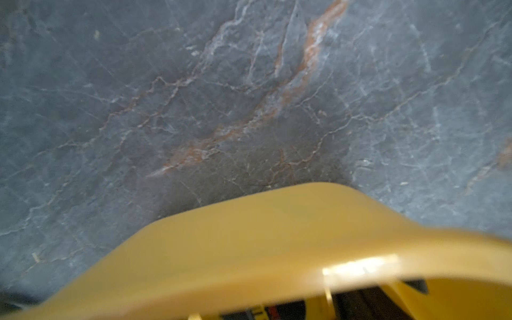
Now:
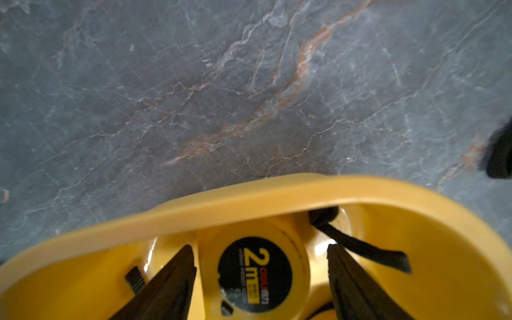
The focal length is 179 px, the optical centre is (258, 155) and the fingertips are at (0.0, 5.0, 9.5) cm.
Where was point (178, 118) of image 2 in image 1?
[161, 120]
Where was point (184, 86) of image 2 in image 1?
[166, 81]
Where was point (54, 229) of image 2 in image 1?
[31, 253]
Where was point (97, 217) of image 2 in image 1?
[77, 237]
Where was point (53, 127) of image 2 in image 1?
[12, 138]
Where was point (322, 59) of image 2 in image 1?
[335, 41]
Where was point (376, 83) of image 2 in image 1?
[401, 69]
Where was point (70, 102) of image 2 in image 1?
[28, 106]
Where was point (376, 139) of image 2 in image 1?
[398, 138]
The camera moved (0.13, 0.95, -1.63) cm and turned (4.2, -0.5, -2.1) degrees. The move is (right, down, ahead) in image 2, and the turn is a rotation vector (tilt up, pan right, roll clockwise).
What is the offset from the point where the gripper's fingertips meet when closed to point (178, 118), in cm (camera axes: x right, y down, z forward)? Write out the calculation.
In image 1: (161, 120)
Lens distortion: small
With the camera's turn undone = (161, 120) rotated by (-4.2, 0.5, 2.1) degrees = (165, 130)
Disparity in x = 165 − 178 = -13 px
Pixels from centre = 165 − 258 = -93 px
Depth = (focal length × move right − pixels from centre × move ahead) ÷ disparity = (179 × 0.13 − (-93) × (-1.63)) ÷ (-13) = (23.27 − 151.59) ÷ (-13) = -128.32 ÷ (-13) = 9.9 cm
Right of the camera ≈ -4.5 cm
Down from the camera ≈ -1.9 cm
From the fingertips = (right, down, depth) − fingertips = (-4.5, -1.9, 9.9) − (0.0, 5.0, 9.5) = (-4.5, -6.9, 0.4) cm
Would the fingertips close on that exact spot? no
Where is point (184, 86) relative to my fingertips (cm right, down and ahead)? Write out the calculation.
In image 1: (166, 81)
Lens distortion: small
With the camera's turn undone = (166, 81) rotated by (-4.2, 0.5, 2.1) degrees = (173, 93)
Disparity in x = 173 − 184 = -11 px
Pixels from centre = 173 − 258 = -85 px
Depth = (focal length × move right − pixels from centre × move ahead) ÷ disparity = (179 × 0.13 − (-85) × (-1.63)) ÷ (-11) = (23.27 − 138.55) ÷ (-11) = -115.28 ÷ (-11) = 10.5 cm
Right of the camera ≈ -4.3 cm
Down from the camera ≈ -3.8 cm
From the fingertips = (right, down, depth) − fingertips = (-4.3, -3.8, 10.5) − (0.0, 5.0, 9.5) = (-4.3, -8.8, 1.0) cm
Would the fingertips close on that exact spot? no
